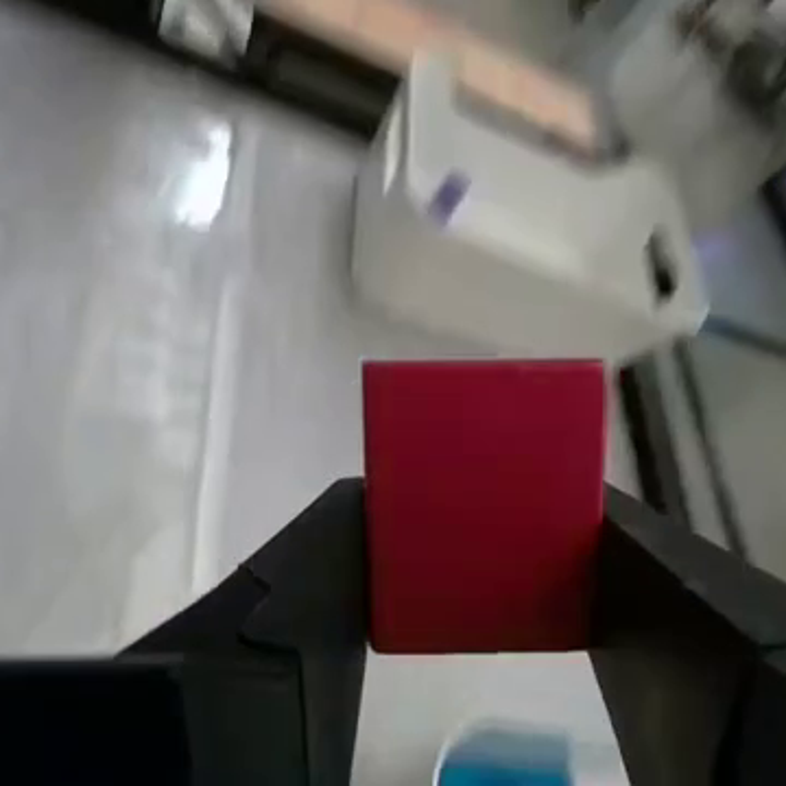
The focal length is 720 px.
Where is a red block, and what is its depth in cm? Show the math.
Pixel: (483, 429)
Edges: (367, 508), (601, 504)
Size in pixels = √((601 − 367)² + (508 − 504)²) = 234 px
Actual size ≈ 3.0 cm
Distance from the camera = focal length × actual size / size in pixels = 720 × 3.0 / 234 = 9.2 cm
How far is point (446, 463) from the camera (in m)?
0.090
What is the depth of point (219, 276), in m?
0.360
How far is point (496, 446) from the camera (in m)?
0.090
